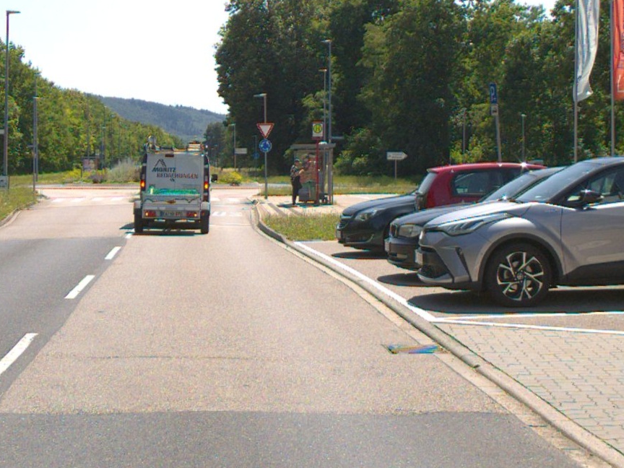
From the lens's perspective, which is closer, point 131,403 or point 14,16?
point 131,403

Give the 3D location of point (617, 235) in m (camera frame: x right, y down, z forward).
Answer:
(3.24, 0.01, 12.78)

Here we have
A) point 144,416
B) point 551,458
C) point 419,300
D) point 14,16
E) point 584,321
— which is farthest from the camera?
point 14,16

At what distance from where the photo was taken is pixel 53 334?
10958mm

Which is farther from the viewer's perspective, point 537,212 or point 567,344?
point 537,212

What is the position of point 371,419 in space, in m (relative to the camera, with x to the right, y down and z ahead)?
(0.37, 1.10, 7.41)

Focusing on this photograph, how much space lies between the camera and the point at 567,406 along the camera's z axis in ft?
25.7

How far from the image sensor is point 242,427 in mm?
7034

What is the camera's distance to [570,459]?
650cm

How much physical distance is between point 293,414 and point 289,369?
6.15 feet

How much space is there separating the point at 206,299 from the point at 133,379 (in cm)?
548

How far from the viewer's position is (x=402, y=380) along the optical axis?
29.2 feet

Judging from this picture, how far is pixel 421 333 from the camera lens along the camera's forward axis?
1145cm

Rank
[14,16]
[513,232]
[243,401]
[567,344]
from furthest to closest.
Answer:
1. [14,16]
2. [513,232]
3. [567,344]
4. [243,401]

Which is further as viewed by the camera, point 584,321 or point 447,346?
point 584,321

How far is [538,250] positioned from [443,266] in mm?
1033

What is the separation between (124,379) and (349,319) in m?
4.22

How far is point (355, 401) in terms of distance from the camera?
8.05 m

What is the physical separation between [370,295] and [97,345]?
197 inches

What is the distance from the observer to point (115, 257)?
20364 millimetres

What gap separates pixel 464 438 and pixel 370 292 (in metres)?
8.04

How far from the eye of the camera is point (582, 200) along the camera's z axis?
12.7 metres

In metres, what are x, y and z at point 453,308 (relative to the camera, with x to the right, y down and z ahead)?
(1.52, 0.77, 12.84)
